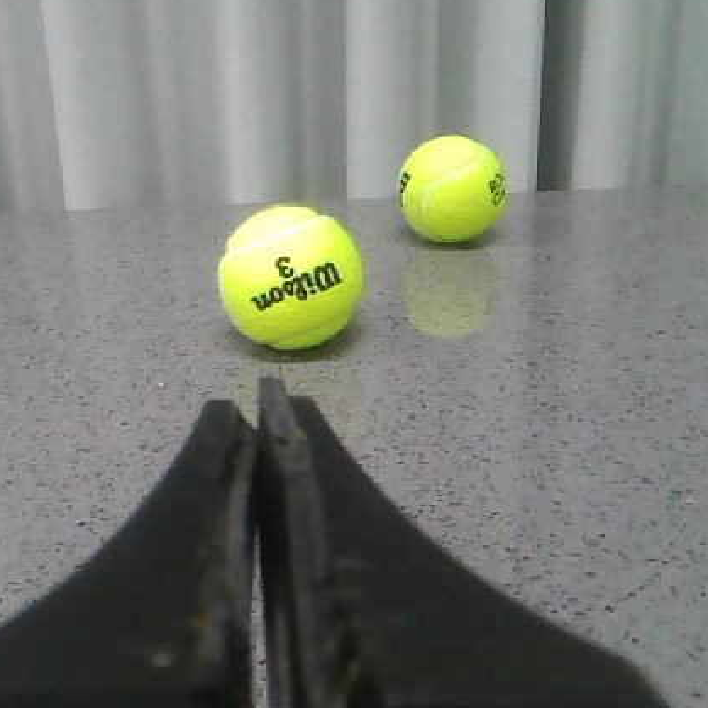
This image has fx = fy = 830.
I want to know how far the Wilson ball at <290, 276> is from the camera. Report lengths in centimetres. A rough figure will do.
Approximately 36 centimetres.
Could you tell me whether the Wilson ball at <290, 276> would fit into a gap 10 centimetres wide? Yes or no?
Yes.
